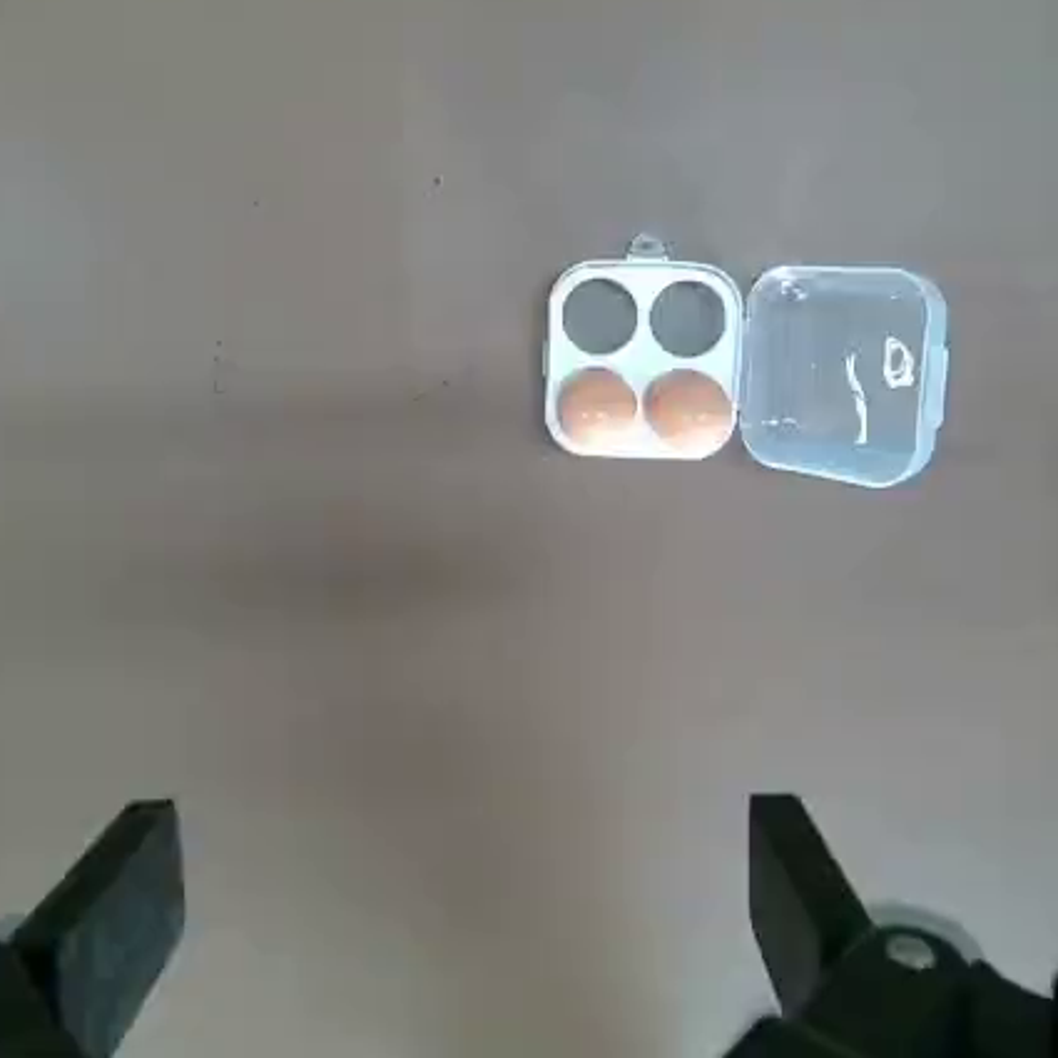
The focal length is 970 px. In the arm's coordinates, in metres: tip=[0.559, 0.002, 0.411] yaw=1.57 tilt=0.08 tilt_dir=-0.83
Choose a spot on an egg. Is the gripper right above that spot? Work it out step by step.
Egg: pixel (685, 404)
Spot straight below the gripper: (555, 445)
Gap right in the picture ≈ 0.069 m
Gap up in the picture ≈ 0.023 m
Picture right, in the arm's axes = (cos(yaw), sin(yaw)) = (cos(1.57), sin(1.57)) = (0.001, 1.000)
Picture up, in the arm's axes = (-sin(yaw), cos(yaw)) = (-1.000, 0.001)
Move = gap right * picture right + gap up * picture up = 0.069 * (0.001, 1.000) + 0.023 * (-1.000, 0.001) = (-0.023, 0.069) m
Target = tip + move = (0.559, 0.002) + (-0.023, 0.069) = (0.536, 0.071) m
Distance to move = sqrt((-0.023)^2 + 0.069^2) = 0.073 m
Lined up (within 0.02 m)? 0.073 >= 0.02, so no
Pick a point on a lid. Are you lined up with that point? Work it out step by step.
Lid: pixel (847, 342)
Spot straight below the gripper: (555, 445)
Gap right in the picture ≈ 0.151 m
Gap up in the picture ≈ 0.056 m
Picture right, in the arm's axes = (cos(yaw), sin(yaw)) = (cos(1.57), sin(1.57)) = (0.001, 1.000)
Picture up, in the arm's axes = (-sin(yaw), cos(yaw)) = (-1.000, 0.001)
Move = gap right * picture right + gap up * picture up = 0.151 * (0.001, 1.000) + 0.056 * (-1.000, 0.001) = (-0.056, 0.151) m
Target = tip + move = (0.559, 0.002) + (-0.056, 0.151) = (0.503, 0.153) m
Distance to move = sqrt((-0.056)^2 + 0.151^2) = 0.161 m
Lined up (within 0.02 m)? 0.161 >= 0.02, so no
